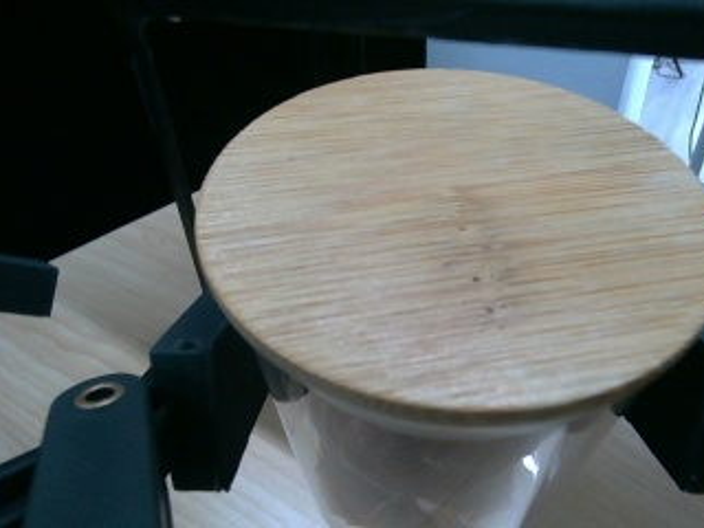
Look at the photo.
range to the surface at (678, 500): 8 in
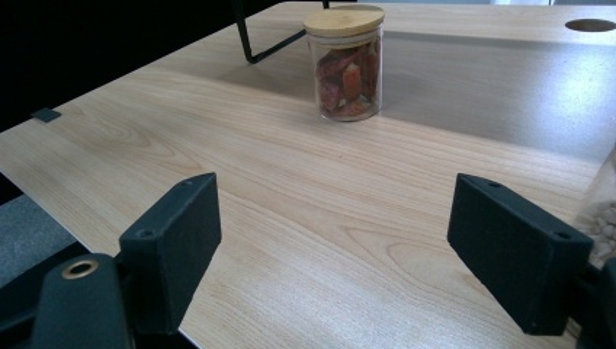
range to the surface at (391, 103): 12 in
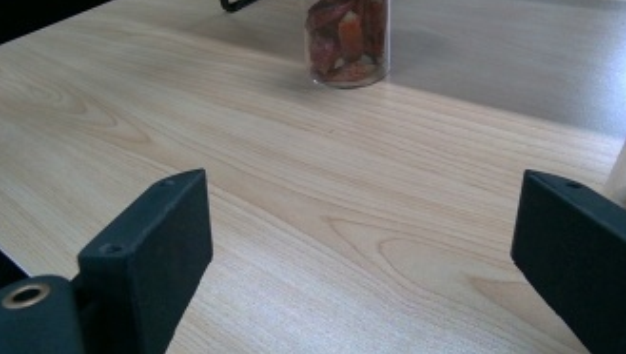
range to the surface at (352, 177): 9 in
